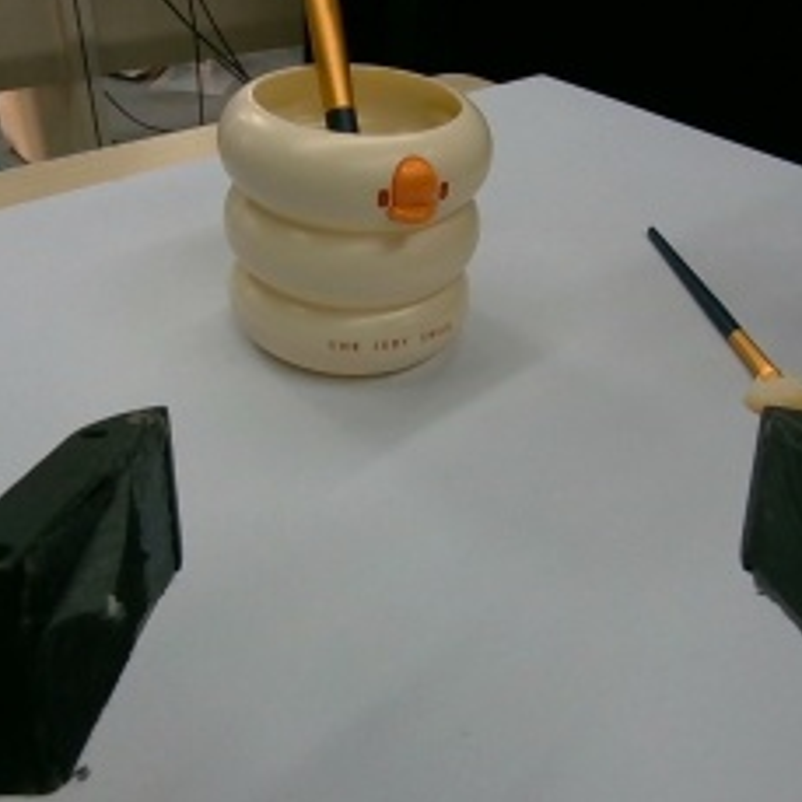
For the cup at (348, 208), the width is 3.8 inches.
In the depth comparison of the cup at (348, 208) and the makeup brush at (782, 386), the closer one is the cup.
